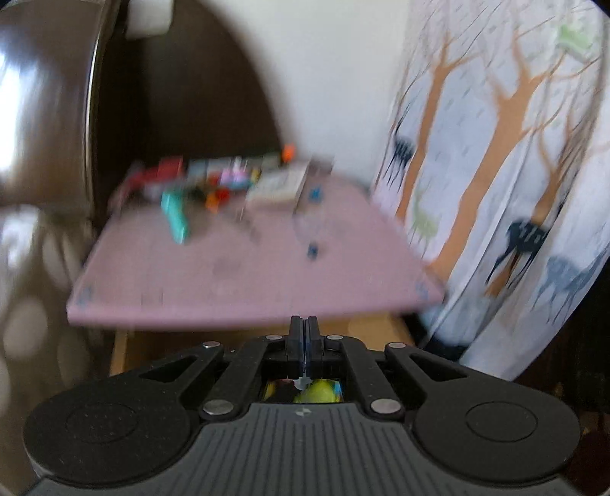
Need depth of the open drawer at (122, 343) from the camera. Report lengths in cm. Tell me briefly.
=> Its depth is about 27.9 centimeters.
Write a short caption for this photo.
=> A black gripper reaches toward an open drawer under a cluttered pink tabletop.
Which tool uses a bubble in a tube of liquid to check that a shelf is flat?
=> A spirit level
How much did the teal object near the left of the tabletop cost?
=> I can't tell its price from the photo.
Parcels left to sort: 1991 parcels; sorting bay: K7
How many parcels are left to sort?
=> 1991 parcels
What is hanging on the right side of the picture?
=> A patterned curtain
